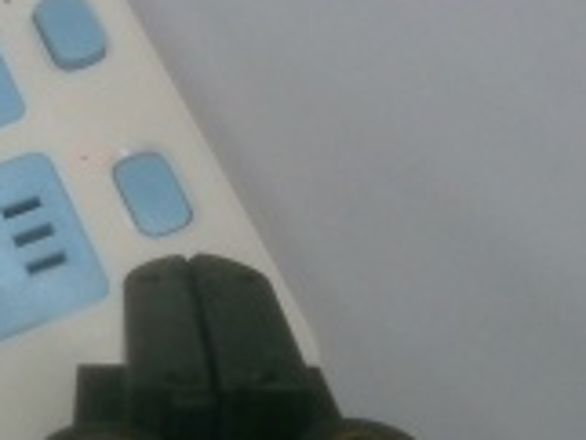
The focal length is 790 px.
How far does the spot at column 202, row 216 lie from the point of view of this shot?
Answer:
Roughly 0.157 metres.
Estimate depth: the spot at column 420, row 358.
Answer:
Roughly 0.190 metres.
Estimate the distance from the camera to the spot at column 343, row 30.
Answer:
Roughly 0.227 metres.
For this photo, is the spot at column 56, row 223 or the spot at column 296, row 34 closer to the camera?
Answer:
The spot at column 56, row 223.
So how far away from us is the spot at column 329, row 158 in this picture?
Answer:
Roughly 0.207 metres.
How far is the spot at column 343, row 30 from the spot at column 420, row 358?
Answer:
Roughly 0.093 metres.
the spot at column 274, row 150 further than 0.37 metres from cam
Reply YES or NO.
Answer:
NO.
